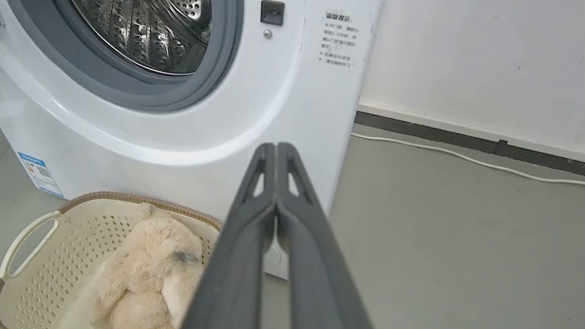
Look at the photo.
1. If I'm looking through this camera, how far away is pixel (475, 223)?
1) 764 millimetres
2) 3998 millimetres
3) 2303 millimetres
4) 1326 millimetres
1)
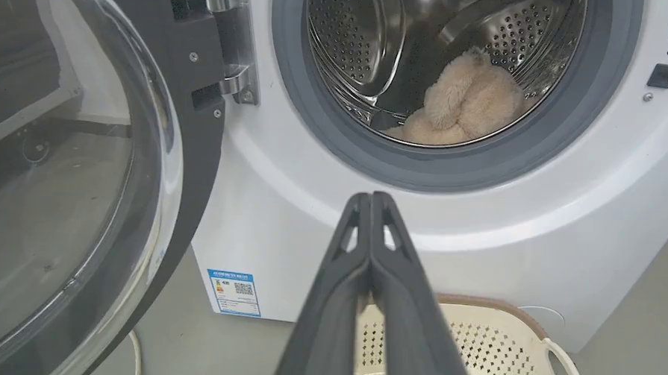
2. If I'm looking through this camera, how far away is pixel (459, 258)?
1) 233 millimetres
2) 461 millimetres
2)
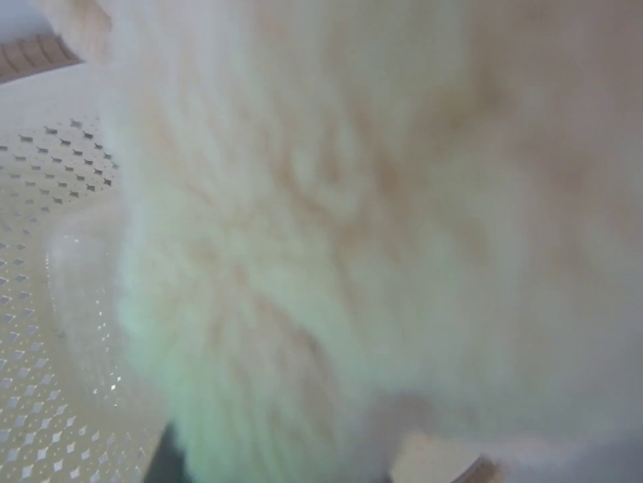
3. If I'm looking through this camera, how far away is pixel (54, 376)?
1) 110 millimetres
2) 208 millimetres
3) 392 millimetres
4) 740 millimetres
2)
